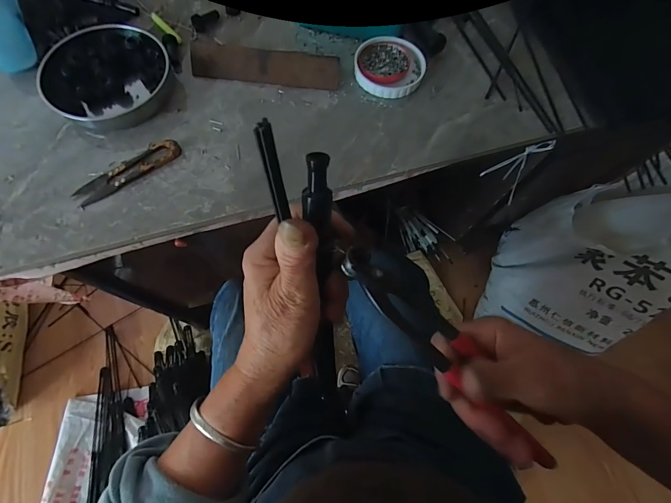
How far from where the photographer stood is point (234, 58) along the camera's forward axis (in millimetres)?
409

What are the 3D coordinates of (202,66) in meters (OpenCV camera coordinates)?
(-0.167, -0.232, 0.417)

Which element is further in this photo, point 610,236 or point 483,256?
point 483,256

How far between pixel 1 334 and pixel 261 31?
1.106 metres

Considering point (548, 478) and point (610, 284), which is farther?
point (548, 478)

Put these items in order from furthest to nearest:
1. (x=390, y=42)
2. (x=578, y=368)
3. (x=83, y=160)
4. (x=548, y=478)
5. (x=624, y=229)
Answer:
1. (x=548, y=478)
2. (x=624, y=229)
3. (x=390, y=42)
4. (x=83, y=160)
5. (x=578, y=368)

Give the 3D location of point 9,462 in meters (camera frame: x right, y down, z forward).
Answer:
(-0.929, 0.602, 0.948)

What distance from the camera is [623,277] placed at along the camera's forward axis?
2.546 feet

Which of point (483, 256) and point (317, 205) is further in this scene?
point (483, 256)

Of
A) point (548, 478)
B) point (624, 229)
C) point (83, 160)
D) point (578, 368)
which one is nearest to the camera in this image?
point (578, 368)

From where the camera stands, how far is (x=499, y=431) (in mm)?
209

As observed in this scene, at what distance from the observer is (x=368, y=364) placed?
1.645ft

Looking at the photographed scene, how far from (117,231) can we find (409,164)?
324mm

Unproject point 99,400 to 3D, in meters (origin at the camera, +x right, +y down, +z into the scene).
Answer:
(-0.701, 0.442, 0.986)

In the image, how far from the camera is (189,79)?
1.398 ft

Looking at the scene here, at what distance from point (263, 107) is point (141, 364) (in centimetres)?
95.8

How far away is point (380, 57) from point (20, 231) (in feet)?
1.505

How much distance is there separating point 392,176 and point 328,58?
0.562 ft

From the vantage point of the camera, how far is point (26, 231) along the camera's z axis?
1.115 feet

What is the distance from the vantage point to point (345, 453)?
1.146 feet

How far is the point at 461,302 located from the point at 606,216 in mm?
514

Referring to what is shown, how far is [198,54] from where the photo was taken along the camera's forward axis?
0.414 metres

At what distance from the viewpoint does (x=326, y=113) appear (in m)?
0.411
